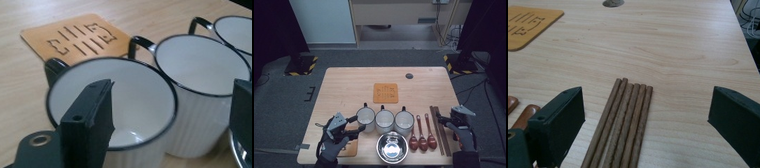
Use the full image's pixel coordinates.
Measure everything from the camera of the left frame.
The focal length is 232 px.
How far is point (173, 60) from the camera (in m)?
0.23
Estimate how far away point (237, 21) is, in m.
0.28
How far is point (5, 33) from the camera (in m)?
0.36
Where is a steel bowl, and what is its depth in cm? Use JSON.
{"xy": [241, 163], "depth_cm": 19.4}
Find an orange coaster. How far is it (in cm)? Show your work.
Pixel: (76, 38)
Edges: (31, 48), (123, 32)
Apparent span = sqrt((123 - 31)**2 + (48 - 32)**2) = 93 px
True span ~ 14.6 cm
Depth = focal length * true span / apparent span = 232 * 14.6 / 93 = 36.4 cm
